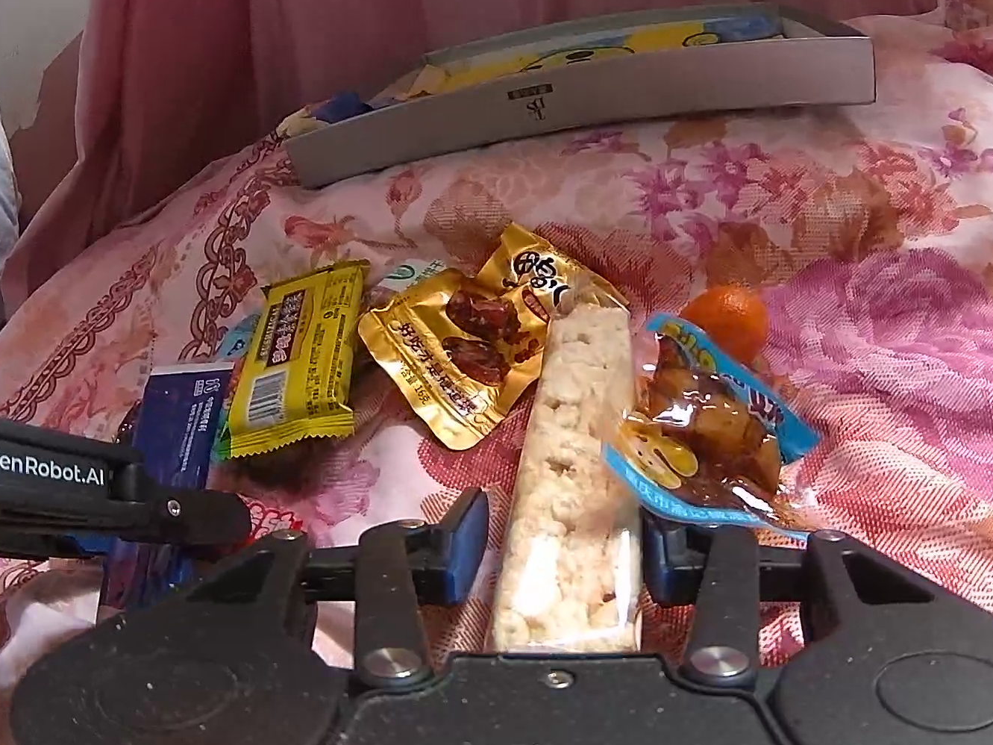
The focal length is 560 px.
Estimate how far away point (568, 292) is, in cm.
22.4
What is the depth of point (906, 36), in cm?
32.1
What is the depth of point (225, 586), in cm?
7.2
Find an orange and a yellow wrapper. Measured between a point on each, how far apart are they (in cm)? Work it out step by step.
Orange: pixel (726, 316), depth ≈ 19.5 cm
Yellow wrapper: pixel (296, 361), depth ≈ 20.3 cm
Gap across the image ≈ 16.5 cm
Depth gap = 20.3 - 19.5 = 0.8 cm
Distance = √(gap across the image² + depth gap²) = √(16.5² + 0.8²) = 16.5 cm
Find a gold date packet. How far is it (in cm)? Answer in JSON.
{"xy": [453, 354], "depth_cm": 20.3}
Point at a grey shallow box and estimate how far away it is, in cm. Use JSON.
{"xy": [588, 107], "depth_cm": 26.4}
